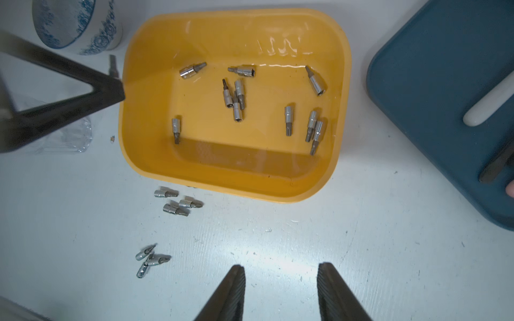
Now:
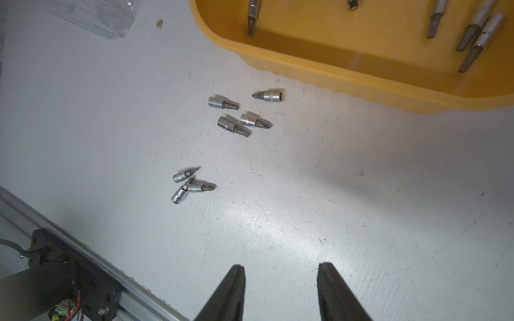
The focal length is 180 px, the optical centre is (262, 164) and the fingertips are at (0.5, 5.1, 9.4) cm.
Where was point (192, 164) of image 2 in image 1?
[150, 242]
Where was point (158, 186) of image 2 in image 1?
[126, 264]
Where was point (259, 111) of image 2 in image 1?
[193, 194]
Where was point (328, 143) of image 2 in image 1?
[244, 211]
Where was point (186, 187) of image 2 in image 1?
[147, 263]
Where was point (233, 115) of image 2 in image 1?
[175, 200]
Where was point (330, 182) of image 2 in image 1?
[250, 240]
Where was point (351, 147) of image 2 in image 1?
[259, 212]
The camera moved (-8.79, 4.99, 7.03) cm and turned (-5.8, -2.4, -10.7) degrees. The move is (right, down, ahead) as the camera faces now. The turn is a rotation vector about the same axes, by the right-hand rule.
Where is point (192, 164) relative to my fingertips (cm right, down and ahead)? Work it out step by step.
In image 1: (150, 242)
Lens distortion: small
Without the rotation = (150, 242) rotated by (5.8, 2.4, 10.7) degrees = (153, 200)
Shift in x = 153 − 192 = -39 px
Pixels from centre = 153 − 262 = -109 px
Depth = (focal length × move right − pixels from centre × move ahead) ÷ shift = (180 × (-8.79) − (-109) × 7.03) ÷ (-39) = (-1582.2 − (-766.27)) ÷ (-39) = -815.93 ÷ (-39) = 20.9 cm
Right of the camera = (x − centre x) × depth ÷ focal length = (192 − 262) × 20.9 ÷ 180 = -8.1 cm
Down from the camera = (y − centre y) × depth ÷ focal length = (164 − 164) × 20.9 ÷ 180 = 0.0 cm
From the fingertips = (right, down, depth) − fingertips = (-8.1, 0.0, 20.9) − (0.5, 5.1, 9.4) = (-8.6, -5.1, 11.5) cm
If I closed now, would that point be between the fingertips? no
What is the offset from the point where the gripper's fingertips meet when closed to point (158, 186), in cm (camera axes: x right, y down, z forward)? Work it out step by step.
In image 1: (126, 264)
Lens distortion: small
Without the rotation = (126, 264) rotated by (5.8, 2.4, 10.7) degrees = (129, 215)
Shift in x = 129 − 158 = -29 px
Pixels from centre = 129 − 262 = -133 px
Depth = (focal length × move right − pixels from centre × move ahead) ÷ shift = (180 × (-8.79) − (-133) × 7.03) ÷ (-29) = (-1582.2 − (-934.99)) ÷ (-29) = -647.21 ÷ (-29) = 22.3 cm
Right of the camera ≈ -13.0 cm
Down from the camera ≈ 2.4 cm
From the fingertips = (right, down, depth) − fingertips = (-13.0, 2.4, 22.3) − (0.5, 5.1, 9.4) = (-13.5, -2.7, 12.9) cm
If I closed now, would that point be between the fingertips? no
